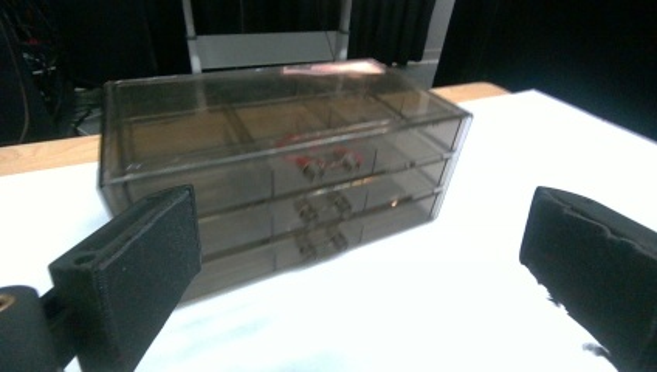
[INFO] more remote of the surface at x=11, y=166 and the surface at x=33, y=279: surface at x=11, y=166
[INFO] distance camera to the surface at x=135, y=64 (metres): 1.45
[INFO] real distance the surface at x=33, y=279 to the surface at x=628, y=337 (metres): 0.30
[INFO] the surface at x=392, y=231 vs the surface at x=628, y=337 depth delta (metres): 0.22
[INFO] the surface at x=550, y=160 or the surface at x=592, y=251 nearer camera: surface at x=592, y=251
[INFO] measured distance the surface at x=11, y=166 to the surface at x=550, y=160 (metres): 0.60
